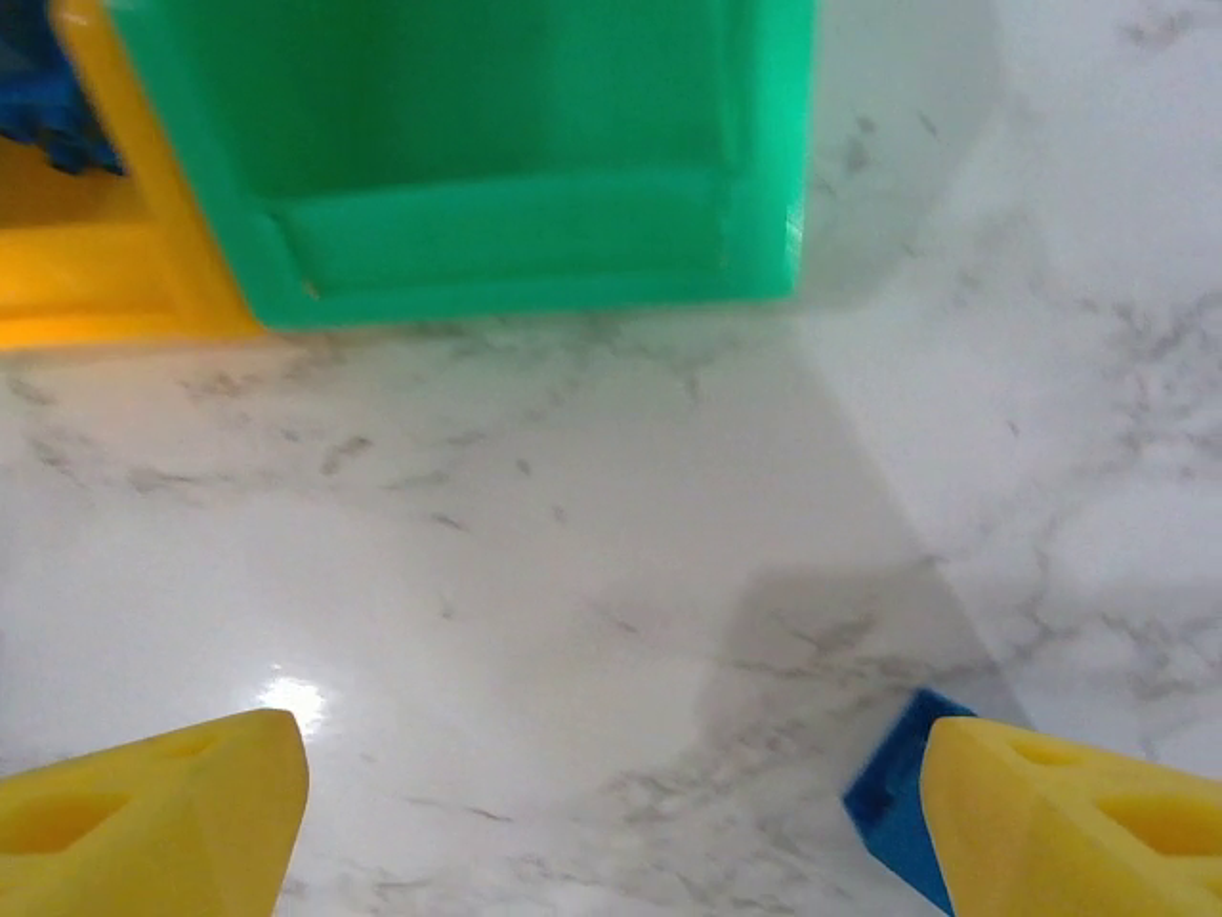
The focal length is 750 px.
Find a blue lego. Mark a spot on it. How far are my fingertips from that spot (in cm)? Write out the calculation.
Where the fingertips would meet: pixel (615, 754), depth ≈ 9.3 cm
Blue lego: pixel (884, 797), depth ≈ 15.7 cm
Forward = object depth - fingertip depth = 15.7 - 9.3 = 6.4 cm
Right of the fingertips ≈ 5.7 cm
Down from the fingertips ≈ 3.4 cm
Distance = √(forward² + right² + down²) = √(6.4² + 5.7² + 3.4²) = 9.2 cm
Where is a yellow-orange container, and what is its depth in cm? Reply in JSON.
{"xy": [107, 258], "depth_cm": 16.3}
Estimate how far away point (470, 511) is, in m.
0.19
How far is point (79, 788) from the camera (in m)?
0.07
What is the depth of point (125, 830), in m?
0.06
